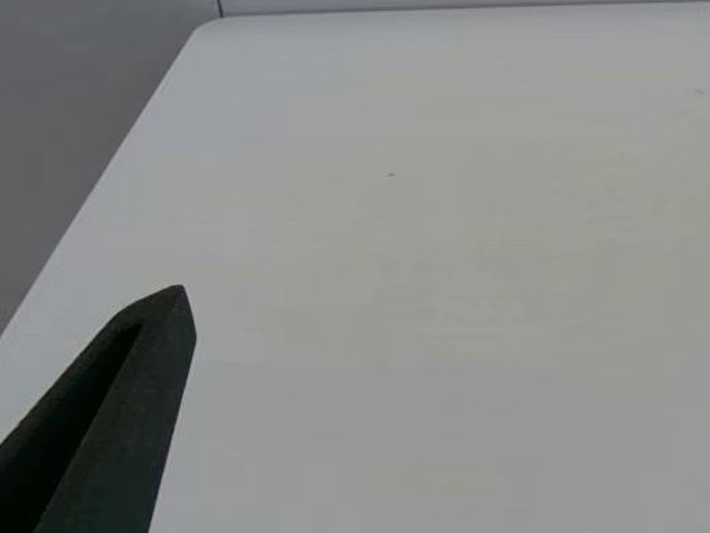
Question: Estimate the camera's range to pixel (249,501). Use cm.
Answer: roughly 35.2 centimetres

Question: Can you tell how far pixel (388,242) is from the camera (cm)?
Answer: roughly 47.9 centimetres

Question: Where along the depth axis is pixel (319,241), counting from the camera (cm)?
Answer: roughly 48.5 centimetres

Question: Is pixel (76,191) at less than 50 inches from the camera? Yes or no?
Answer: yes

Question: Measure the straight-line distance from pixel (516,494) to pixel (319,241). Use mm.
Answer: roughly 197 millimetres

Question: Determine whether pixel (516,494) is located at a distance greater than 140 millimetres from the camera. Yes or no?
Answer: yes

